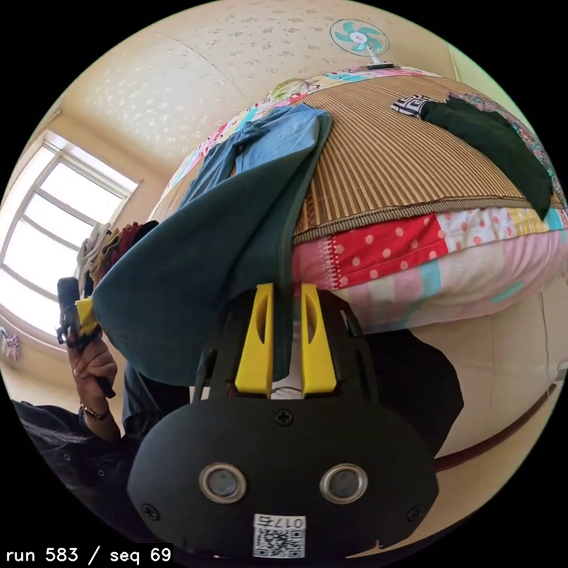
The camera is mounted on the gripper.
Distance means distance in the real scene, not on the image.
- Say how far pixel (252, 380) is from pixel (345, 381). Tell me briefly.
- Roughly 3.8 centimetres.
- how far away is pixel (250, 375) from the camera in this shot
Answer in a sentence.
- Its depth is about 6.3 centimetres.
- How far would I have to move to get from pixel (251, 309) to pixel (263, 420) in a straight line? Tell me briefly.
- Approximately 6.1 centimetres.
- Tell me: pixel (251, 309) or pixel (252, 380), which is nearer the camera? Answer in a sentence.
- Pixel (252, 380) is nearer the lens.
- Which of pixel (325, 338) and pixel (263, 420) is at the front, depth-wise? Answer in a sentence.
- Pixel (263, 420) is closer to the camera.
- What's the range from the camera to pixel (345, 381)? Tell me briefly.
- 6.0 centimetres.
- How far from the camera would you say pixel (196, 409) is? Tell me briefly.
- Maybe 4.4 centimetres.
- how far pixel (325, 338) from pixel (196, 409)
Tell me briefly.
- 6.3 centimetres or so.
